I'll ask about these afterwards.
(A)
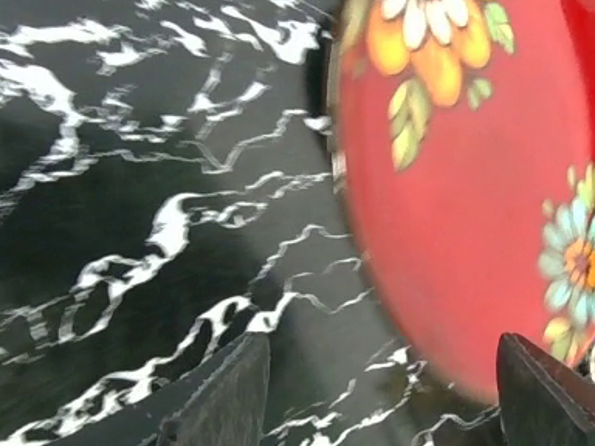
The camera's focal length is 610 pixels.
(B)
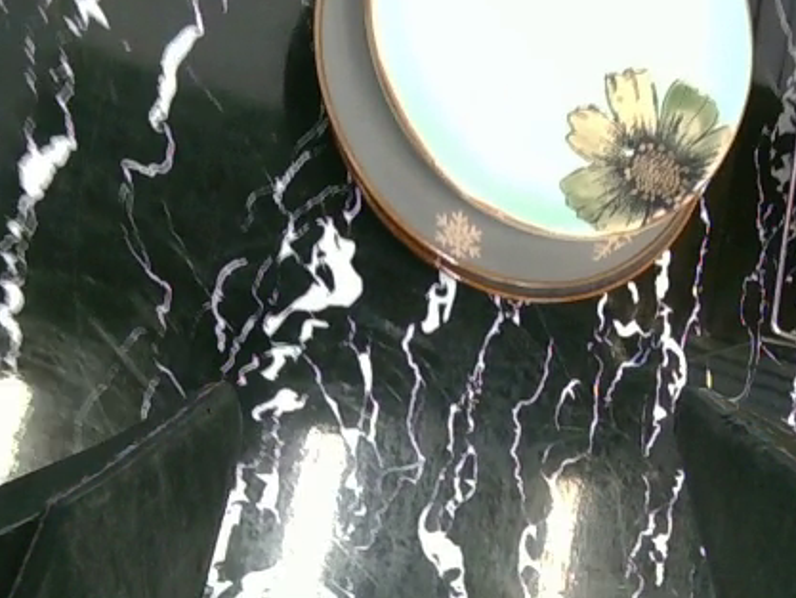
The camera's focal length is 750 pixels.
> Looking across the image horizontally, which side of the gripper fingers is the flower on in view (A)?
right
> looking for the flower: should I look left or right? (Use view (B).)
right
